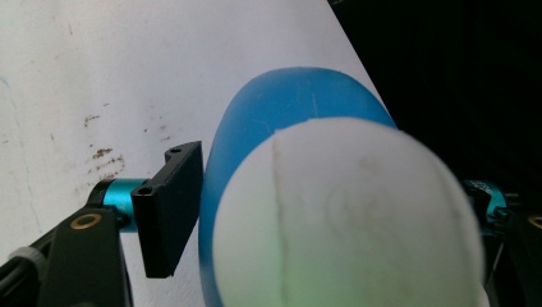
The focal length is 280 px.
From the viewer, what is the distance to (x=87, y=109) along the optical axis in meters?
0.243

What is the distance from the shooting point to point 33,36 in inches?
10.27

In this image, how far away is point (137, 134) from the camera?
0.777ft

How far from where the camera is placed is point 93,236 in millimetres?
65

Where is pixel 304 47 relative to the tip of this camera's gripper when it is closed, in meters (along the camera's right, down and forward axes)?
(0.022, -0.105, 0.144)

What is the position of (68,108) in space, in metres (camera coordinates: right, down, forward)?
(-0.179, -0.040, 0.243)

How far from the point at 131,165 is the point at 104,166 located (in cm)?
2.3

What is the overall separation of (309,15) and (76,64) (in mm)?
223

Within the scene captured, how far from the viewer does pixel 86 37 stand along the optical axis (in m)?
0.260

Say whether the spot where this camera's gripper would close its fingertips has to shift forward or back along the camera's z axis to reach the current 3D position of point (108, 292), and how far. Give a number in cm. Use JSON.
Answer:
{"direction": "back", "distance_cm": 6.2}

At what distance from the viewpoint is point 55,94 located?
9.70 inches

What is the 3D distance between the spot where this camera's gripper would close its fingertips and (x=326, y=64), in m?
0.171

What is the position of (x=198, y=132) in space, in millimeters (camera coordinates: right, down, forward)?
(-62, -18, 237)

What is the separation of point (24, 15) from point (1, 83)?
72mm

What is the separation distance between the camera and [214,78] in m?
0.249

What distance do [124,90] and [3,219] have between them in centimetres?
13.9

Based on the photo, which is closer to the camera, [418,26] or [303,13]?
[303,13]

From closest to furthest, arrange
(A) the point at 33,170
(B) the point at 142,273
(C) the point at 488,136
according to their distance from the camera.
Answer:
(B) the point at 142,273
(A) the point at 33,170
(C) the point at 488,136

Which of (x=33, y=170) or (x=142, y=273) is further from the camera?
(x=33, y=170)

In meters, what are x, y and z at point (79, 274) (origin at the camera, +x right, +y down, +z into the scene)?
(-0.038, 0.024, 0.055)

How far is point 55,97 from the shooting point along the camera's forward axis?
0.246 metres

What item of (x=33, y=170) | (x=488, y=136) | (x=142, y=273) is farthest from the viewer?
(x=488, y=136)

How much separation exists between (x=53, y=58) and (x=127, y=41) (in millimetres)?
69

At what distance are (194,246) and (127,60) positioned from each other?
17.8 cm

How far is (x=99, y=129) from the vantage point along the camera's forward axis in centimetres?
23.8

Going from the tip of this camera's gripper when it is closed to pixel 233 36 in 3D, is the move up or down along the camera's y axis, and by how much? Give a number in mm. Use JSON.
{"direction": "up", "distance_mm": 117}

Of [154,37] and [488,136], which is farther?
[488,136]
